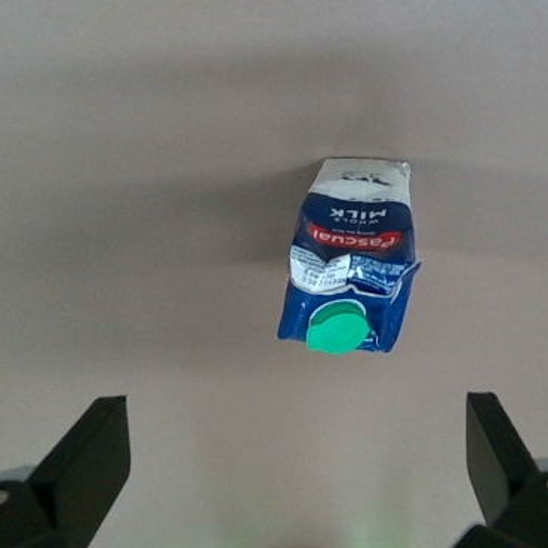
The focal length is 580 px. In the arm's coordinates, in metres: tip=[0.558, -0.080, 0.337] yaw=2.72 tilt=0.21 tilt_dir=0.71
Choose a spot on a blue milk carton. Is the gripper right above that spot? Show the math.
Blue milk carton: at (353, 262)
Where the gripper would land: (354, 143)
Gap right in the picture ≈ 0.009 m
Gap up in the picture ≈ -0.019 m
Picture right, in the arm's axes = (cos(yaw), sin(yaw)) = (cos(2.72), sin(2.72)) = (-0.912, 0.409)
Picture up, in the arm's axes = (-sin(yaw), cos(yaw)) = (-0.409, -0.912)
Move = gap right × picture right + gap up × picture up = 0.009 × (-0.912, 0.409) + (-0.019) × (-0.409, -0.912) = (0.000, 0.021) m
Goal = tip + move = (0.558, -0.080) + (0.000, 0.021) = (0.558, -0.059) m
Distance to move = √(0.000² + 0.021²) = 0.021 m
Lined up (within 0.02 m)? 0.021 ≥ 0.02, so no
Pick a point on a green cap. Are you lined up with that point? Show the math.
Green cap: at (336, 332)
Where the gripper would land: (354, 143)
Gap right in the picture ≈ -0.001 m
Gap up in the picture ≈ -0.060 m
Picture right, in the arm's axes = (cos(yaw), sin(yaw)) = (cos(2.72), sin(2.72)) = (-0.912, 0.409)
Picture up, in the arm's axes = (-sin(yaw), cos(yaw)) = (-0.409, -0.912)
Move = gap right × picture right + gap up × picture up = -0.001 × (-0.912, 0.409) + (-0.060) × (-0.409, -0.912) = (0.025, 0.054) m
Goal = tip + move = (0.558, -0.080) + (0.025, 0.054) = (0.583, -0.026) m
Distance to move = √(0.025² + 0.054²) = 0.060 m
Lined up (within 0.02 m)? 0.060 ≥ 0.02, so no
